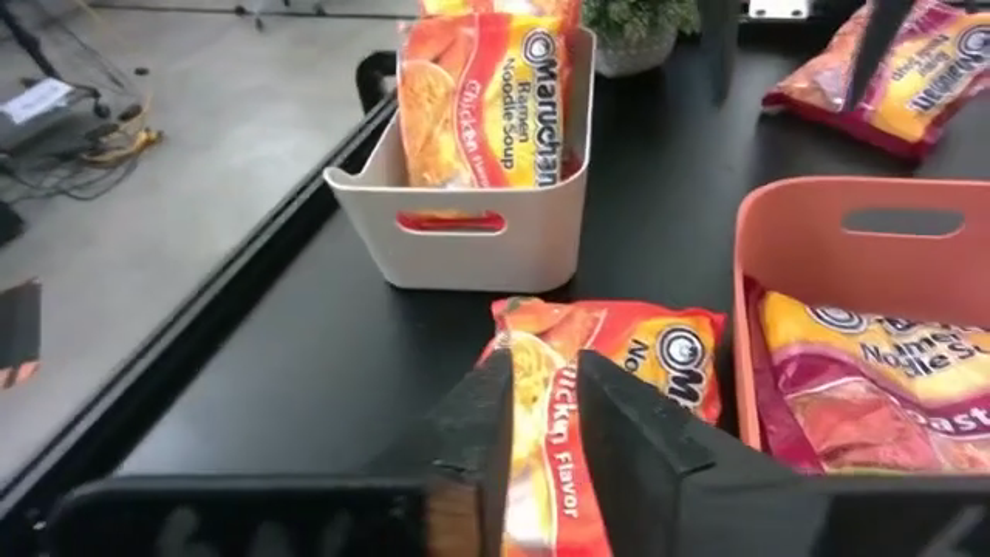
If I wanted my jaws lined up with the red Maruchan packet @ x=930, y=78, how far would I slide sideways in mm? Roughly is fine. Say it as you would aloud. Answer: right by two hundred eighty-one millimetres
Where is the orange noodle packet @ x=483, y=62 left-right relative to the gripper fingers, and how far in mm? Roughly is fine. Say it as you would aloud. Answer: left by twenty-one millimetres
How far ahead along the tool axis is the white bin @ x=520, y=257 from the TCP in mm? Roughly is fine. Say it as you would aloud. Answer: one hundred sixty-two millimetres
